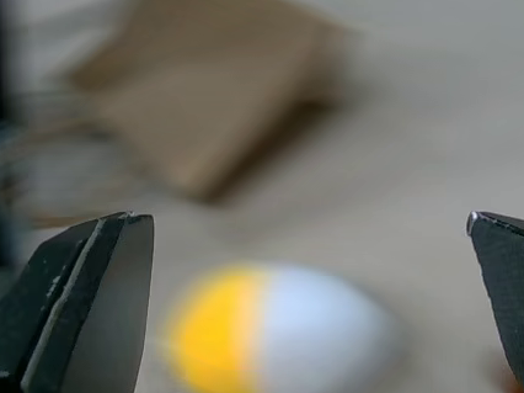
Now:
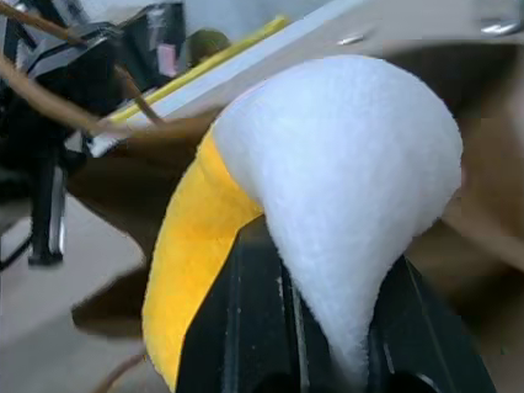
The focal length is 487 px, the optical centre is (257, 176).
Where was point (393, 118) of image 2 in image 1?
moved
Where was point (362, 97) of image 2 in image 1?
moved
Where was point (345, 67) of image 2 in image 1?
moved
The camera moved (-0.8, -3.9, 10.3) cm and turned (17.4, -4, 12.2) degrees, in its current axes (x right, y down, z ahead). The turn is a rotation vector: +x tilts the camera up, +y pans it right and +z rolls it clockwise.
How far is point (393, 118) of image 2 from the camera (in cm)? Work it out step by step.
Same point in image 1: it moved, so can't triangulate
Estimated depth ≈ 6.7 cm
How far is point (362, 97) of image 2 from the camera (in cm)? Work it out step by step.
Same point in image 1: it moved, so can't triangulate
Estimated depth ≈ 6.9 cm
